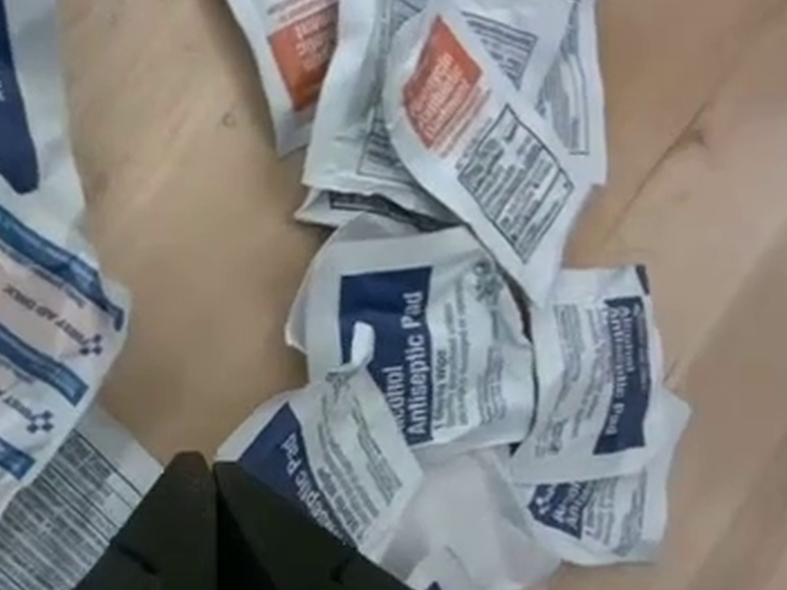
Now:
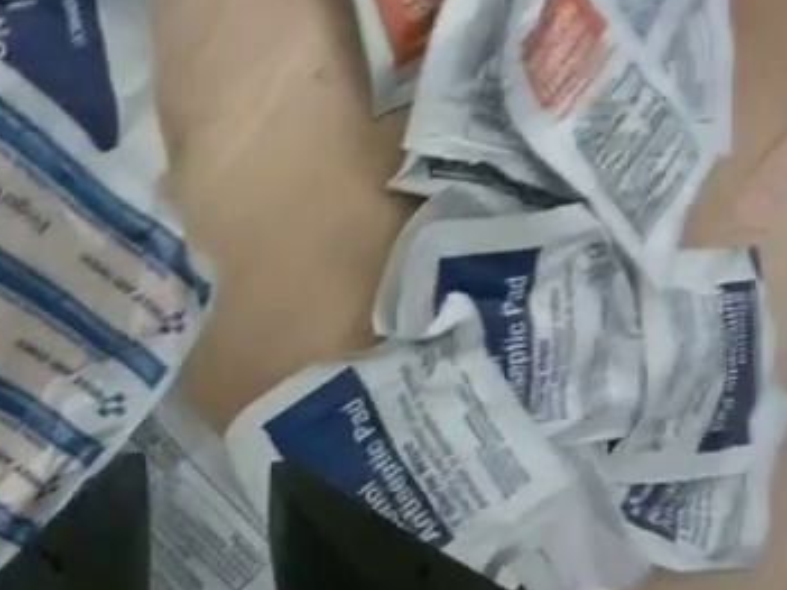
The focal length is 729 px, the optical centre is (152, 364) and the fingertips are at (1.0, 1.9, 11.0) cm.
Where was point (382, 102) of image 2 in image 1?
[284, 144]
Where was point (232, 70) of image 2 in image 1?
[145, 118]
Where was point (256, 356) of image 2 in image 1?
[176, 373]
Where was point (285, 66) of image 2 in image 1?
[194, 113]
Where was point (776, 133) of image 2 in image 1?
[652, 162]
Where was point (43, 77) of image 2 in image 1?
out of view
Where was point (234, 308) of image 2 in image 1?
[149, 331]
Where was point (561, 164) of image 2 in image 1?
[447, 196]
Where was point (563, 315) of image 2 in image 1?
[458, 327]
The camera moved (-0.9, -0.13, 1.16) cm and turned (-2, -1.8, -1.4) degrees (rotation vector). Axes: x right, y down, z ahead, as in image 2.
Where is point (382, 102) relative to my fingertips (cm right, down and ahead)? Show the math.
In image 1: (284, 144)
Lens distortion: small
Corrected for the turn = (284, 144) rotated by (2, 1.8, 1.4) degrees = (315, 118)
Shift in x = 315 - 382 = -67 px
Pixels from centre = 315 - 152 = 163 px
Depth = (focal length * move right - pixels from centre * move ahead) / shift = (729 * (-0.9) - 163 * 1.16) / (-67) = (-656.1 - 189.08) / (-67) = -845.18 / (-67) = 12.6 cm
Right of the camera = (x - centre x) * depth / focal length = (382 - 152) * 12.6 / 729 = 4.0 cm
Down from the camera = (y - centre y) * depth / focal length = (102 - 364) * 12.6 / 729 = -4.5 cm
Offset = (right, down, depth) - fingertips = (4.0, -4.5, 12.6) - (1.0, 1.9, 11.0) = (3.0, -6.4, 1.6) cm
Between the fingers? no
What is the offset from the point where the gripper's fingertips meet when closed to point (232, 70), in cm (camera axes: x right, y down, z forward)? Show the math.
In image 1: (145, 118)
Lens distortion: small
Corrected for the turn = (145, 118) rotated by (2, 1.8, 1.4) degrees = (174, 89)
Shift in x = 174 - 232 = -58 px
Pixels from centre = 174 - 152 = 22 px
Depth = (focal length * move right - pixels from centre * move ahead) / shift = (729 * (-0.9) - 22 * 1.16) / (-58) = (-656.1 - 25.52) / (-58) = -681.62 / (-58) = 11.8 cm
Right of the camera = (x - centre x) * depth / focal length = (232 - 152) * 11.8 / 729 = 1.3 cm
Down from the camera = (y - centre y) * depth / focal length = (70 - 364) * 11.8 / 729 = -4.8 cm
Offset = (right, down, depth) - fingertips = (1.3, -4.8, 11.8) - (1.0, 1.9, 11.0) = (0.3, -6.7, 0.8) cm
Between the fingers? no
